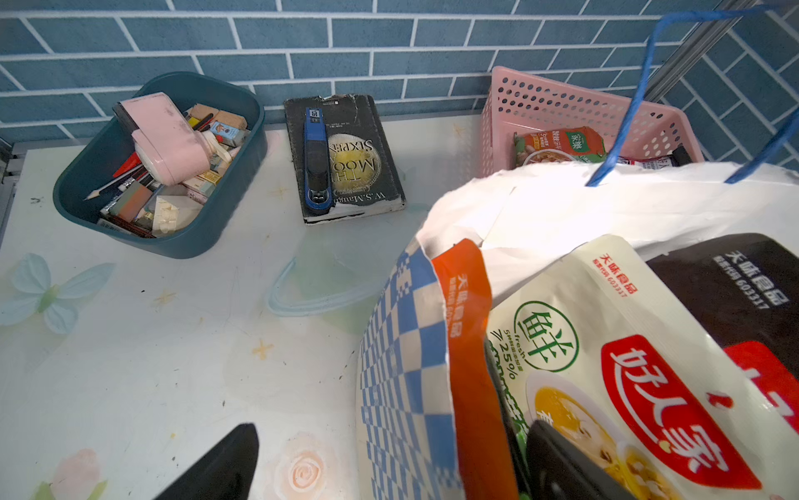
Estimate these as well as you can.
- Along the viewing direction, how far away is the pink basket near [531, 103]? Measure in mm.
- Its depth is about 493mm.
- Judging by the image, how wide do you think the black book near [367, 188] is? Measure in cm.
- Something like 14.5cm.
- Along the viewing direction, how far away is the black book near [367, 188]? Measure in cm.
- Somewhere near 40.6cm.
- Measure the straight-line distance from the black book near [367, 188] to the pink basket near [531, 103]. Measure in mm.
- My estimate is 338mm.
